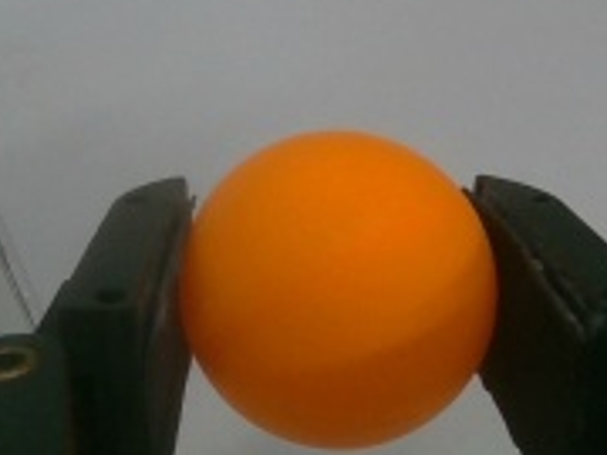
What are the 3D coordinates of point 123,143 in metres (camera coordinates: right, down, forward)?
(-0.058, -0.027, 0.229)

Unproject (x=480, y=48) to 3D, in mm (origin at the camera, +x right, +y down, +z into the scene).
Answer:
(72, -74, 303)

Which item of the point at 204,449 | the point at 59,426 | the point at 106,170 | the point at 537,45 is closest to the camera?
the point at 59,426

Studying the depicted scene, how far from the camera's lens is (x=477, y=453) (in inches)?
8.61

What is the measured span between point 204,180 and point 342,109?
6.2 cm

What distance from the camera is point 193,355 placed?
89 mm

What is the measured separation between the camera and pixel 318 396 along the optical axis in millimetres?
80

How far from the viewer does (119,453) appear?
0.07 m

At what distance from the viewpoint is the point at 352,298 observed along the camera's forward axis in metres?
0.08

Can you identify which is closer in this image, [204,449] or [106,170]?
[204,449]

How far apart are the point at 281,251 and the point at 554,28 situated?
0.941ft

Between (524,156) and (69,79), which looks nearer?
(69,79)

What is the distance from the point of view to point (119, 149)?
0.23m

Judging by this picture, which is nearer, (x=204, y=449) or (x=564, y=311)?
(x=564, y=311)

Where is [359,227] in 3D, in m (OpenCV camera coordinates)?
(0.006, 0.000, 0.076)

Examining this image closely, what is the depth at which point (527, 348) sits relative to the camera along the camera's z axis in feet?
0.27

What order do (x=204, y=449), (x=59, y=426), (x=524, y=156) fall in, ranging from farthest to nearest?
(x=524, y=156) > (x=204, y=449) > (x=59, y=426)

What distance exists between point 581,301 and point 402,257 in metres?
0.02

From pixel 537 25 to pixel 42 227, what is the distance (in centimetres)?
22.9

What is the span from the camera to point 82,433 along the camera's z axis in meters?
0.07

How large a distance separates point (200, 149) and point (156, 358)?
0.545ft

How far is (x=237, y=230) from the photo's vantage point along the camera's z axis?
0.268 ft

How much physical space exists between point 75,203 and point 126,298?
151mm
